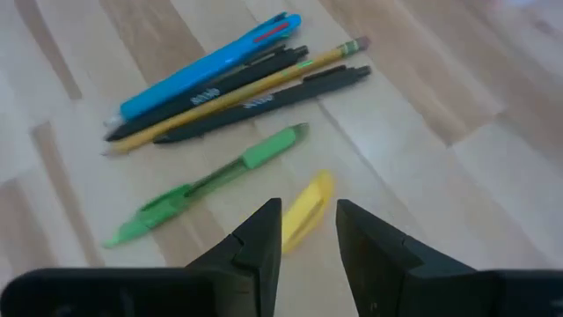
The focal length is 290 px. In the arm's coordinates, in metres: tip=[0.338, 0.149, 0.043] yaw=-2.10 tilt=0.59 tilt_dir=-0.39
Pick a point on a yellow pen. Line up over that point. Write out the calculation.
Yellow pen: pixel (303, 211)
Spot straight below the gripper: (309, 215)
Offset right in the picture ≈ -0.004 m
Offset up in the picture ≈ 0.002 m
Picture right, in the arm's axes = (cos(yaw), sin(yaw)) = (cos(-2.10), sin(-2.10)) = (-0.505, -0.863)
Picture up, in the arm's axes = (-sin(yaw), cos(yaw)) = (0.863, -0.505)
Move = offset right × picture right + offset up × picture up = -0.004 × (-0.505, -0.863) + 0.002 × (0.863, -0.505) = (0.004, 0.002) m
New position = tip + move = (0.338, 0.149) + (0.004, 0.002) = (0.342, 0.151) m
Length of the move = √(0.004² + 0.002²) = 0.004 m
Already lined up (within 0.02 m)? 0.004 < 0.02, so yes
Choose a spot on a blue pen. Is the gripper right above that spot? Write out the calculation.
Blue pen: pixel (207, 65)
Spot straight below the gripper: (309, 215)
Offset right in the picture ≈ -0.065 m
Offset up in the picture ≈ 0.097 m
Picture right, in the arm's axes = (cos(yaw), sin(yaw)) = (cos(-2.10), sin(-2.10)) = (-0.505, -0.863)
Picture up, in the arm's axes = (-sin(yaw), cos(yaw)) = (0.863, -0.505)
Move = offset right × picture right + offset up × picture up = -0.065 × (-0.505, -0.863) + 0.097 × (0.863, -0.505) = (0.117, 0.007) m
New position = tip + move = (0.338, 0.149) + (0.117, 0.007) = (0.455, 0.156) m
Length of the move = √(0.117² + 0.007²) = 0.117 m
Lined up (within 0.02 m)? 0.117 ≥ 0.02, so no
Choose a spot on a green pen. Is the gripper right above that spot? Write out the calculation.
Green pen: pixel (207, 184)
Spot straight below the gripper: (309, 215)
Offset right in the picture ≈ -0.062 m
Offset up in the picture ≈ 0.019 m
Picture right, in the arm's axes = (cos(yaw), sin(yaw)) = (cos(-2.10), sin(-2.10)) = (-0.505, -0.863)
Picture up, in the arm's axes = (-sin(yaw), cos(yaw)) = (0.863, -0.505)
Move = offset right × picture right + offset up × picture up = -0.062 × (-0.505, -0.863) + 0.019 × (0.863, -0.505) = (0.048, 0.044) m
New position = tip + move = (0.338, 0.149) + (0.048, 0.044) = (0.386, 0.193) m
Length of the move = √(0.048² + 0.044²) = 0.065 m
Lined up (within 0.02 m)? 0.065 ≥ 0.02, so no
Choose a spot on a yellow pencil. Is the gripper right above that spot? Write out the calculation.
Yellow pencil: pixel (237, 92)
Spot straight below the gripper: (309, 215)
Offset right in the picture ≈ -0.045 m
Offset up in the picture ≈ 0.079 m
Picture right, in the arm's axes = (cos(yaw), sin(yaw)) = (cos(-2.10), sin(-2.10)) = (-0.505, -0.863)
Picture up, in the arm's axes = (-sin(yaw), cos(yaw)) = (0.863, -0.505)
Move = offset right × picture right + offset up × picture up = -0.045 × (-0.505, -0.863) + 0.079 × (0.863, -0.505) = (0.091, -0.001) m
New position = tip + move = (0.338, 0.149) + (0.091, -0.001) = (0.429, 0.148) m
Length of the move = √(0.091² + (-0.001)²) = 0.091 m
Lined up (within 0.02 m)? 0.091 ≥ 0.02, so no
